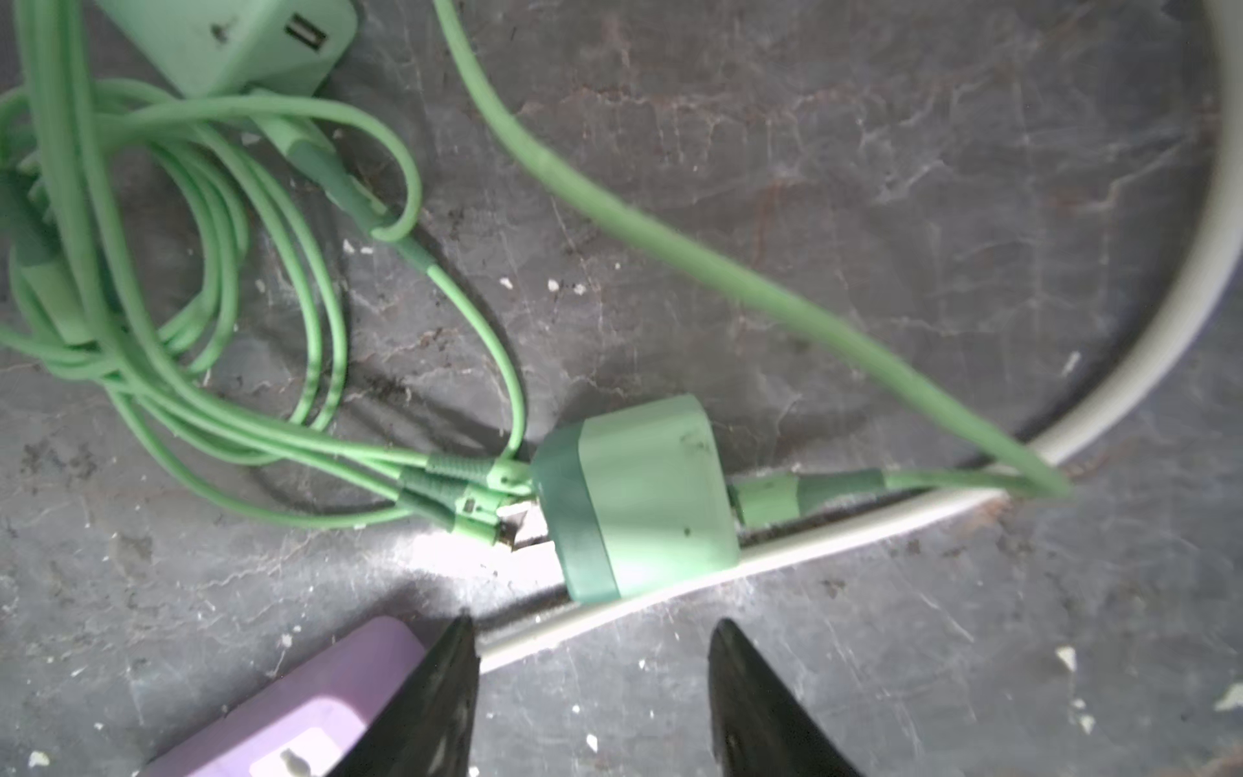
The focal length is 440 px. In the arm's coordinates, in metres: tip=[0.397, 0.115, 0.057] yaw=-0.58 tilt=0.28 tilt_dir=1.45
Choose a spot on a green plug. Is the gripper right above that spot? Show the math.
Green plug: pixel (639, 497)
Where the gripper would land: (598, 581)
Gap right in the picture ≈ 0.010 m
Gap up in the picture ≈ 0.022 m
Picture right, in the arm's axes = (cos(yaw), sin(yaw)) = (cos(-0.58), sin(-0.58)) = (0.836, -0.548)
Picture up, in the arm's axes = (-sin(yaw), cos(yaw)) = (0.548, 0.836)
Move = gap right * picture right + gap up * picture up = 0.010 * (0.836, -0.548) + 0.022 * (0.548, 0.836) = (0.020, 0.013) m
Goal = tip + move = (0.397, 0.115) + (0.020, 0.013) = (0.417, 0.128) m
Distance to move = sqrt(0.020^2 + 0.013^2) = 0.024 m
Lined up (within 0.02 m)? 0.024 >= 0.02, so no
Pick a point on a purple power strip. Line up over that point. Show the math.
Purple power strip: pixel (322, 687)
Where the gripper would land: (598, 581)
Gap right in the picture ≈ -0.084 m
Gap up in the picture ≈ -0.042 m
Picture right, in the arm's axes = (cos(yaw), sin(yaw)) = (cos(-0.58), sin(-0.58)) = (0.836, -0.548)
Picture up, in the arm's axes = (-sin(yaw), cos(yaw)) = (0.548, 0.836)
Move = gap right * picture right + gap up * picture up = -0.084 * (0.836, -0.548) + (-0.042) * (0.548, 0.836) = (-0.093, 0.011) m
Goal = tip + move = (0.397, 0.115) + (-0.093, 0.011) = (0.304, 0.126) m
Distance to move = sqrt((-0.093)^2 + 0.011^2) = 0.094 m
Lined up already (within 0.02 m)? 0.094 >= 0.02, so no
